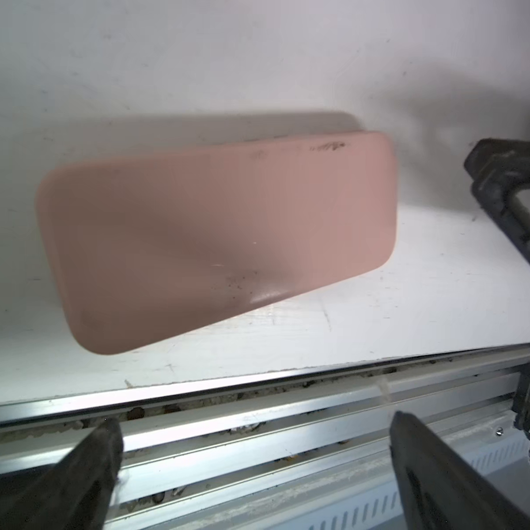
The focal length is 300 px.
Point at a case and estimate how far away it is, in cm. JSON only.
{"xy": [214, 239], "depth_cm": 13.0}
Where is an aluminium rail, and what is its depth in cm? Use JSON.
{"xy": [256, 403], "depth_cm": 19.1}
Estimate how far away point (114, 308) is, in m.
0.117
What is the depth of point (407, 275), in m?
0.217
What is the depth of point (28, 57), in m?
0.113
